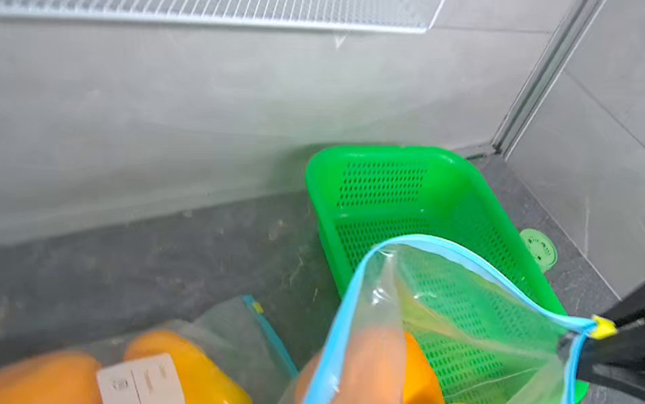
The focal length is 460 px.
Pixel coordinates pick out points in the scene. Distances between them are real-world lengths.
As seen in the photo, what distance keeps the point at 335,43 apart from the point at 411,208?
10.02 inches

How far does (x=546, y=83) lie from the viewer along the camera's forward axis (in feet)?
2.686

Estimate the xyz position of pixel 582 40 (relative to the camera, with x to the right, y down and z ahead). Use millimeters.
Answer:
(466, -274, 753)

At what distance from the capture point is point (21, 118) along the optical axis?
1.647 ft

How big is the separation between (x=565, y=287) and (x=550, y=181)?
261 mm

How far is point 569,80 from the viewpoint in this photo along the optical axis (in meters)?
0.789

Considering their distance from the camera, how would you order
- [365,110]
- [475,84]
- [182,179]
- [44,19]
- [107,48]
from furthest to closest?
[475,84], [365,110], [182,179], [107,48], [44,19]

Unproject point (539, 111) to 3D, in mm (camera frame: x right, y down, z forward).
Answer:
(437, -172, 856)

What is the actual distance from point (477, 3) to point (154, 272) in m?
0.531

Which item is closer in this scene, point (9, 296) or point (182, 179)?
point (9, 296)

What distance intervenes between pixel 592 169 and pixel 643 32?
0.233m

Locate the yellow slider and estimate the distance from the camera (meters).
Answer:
(601, 327), 0.214 meters

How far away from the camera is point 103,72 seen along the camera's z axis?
1.645 feet

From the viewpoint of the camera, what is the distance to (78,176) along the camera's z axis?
0.568 m

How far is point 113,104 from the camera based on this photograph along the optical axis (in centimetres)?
52.7

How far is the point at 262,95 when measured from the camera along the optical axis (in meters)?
0.594

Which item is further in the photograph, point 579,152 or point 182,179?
point 579,152

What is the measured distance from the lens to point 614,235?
2.481ft
